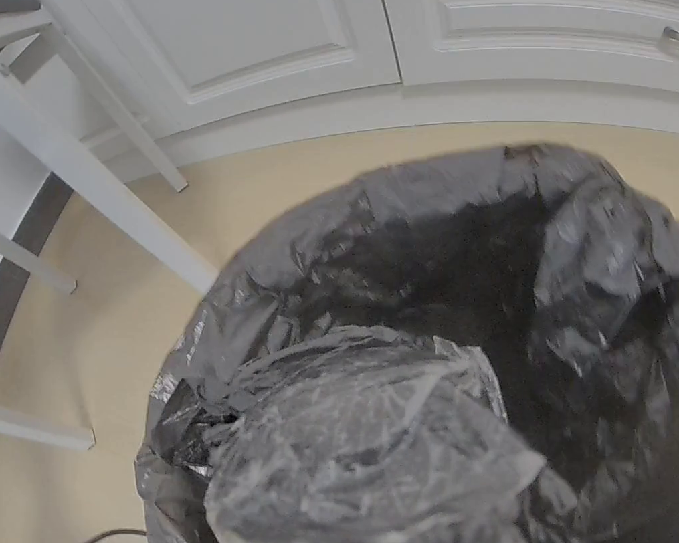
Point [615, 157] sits 40.7 centimeters from the camera.
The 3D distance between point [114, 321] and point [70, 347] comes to 13.3 centimeters.
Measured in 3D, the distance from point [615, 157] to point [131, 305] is 78.8 centimeters.
